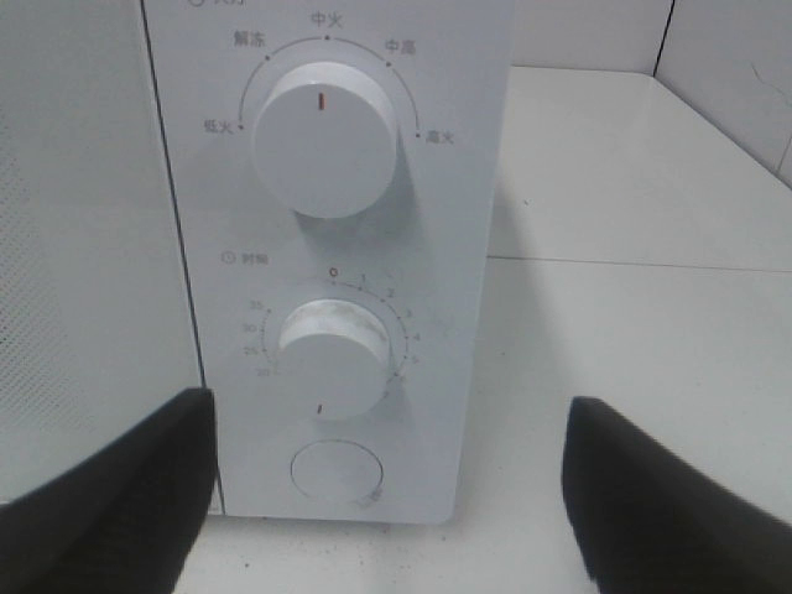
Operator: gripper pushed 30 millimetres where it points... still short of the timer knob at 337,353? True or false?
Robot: true
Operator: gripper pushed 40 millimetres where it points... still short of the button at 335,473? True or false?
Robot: true
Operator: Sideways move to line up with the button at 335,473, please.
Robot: left by 0.021 metres
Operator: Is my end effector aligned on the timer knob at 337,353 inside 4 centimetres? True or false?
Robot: true
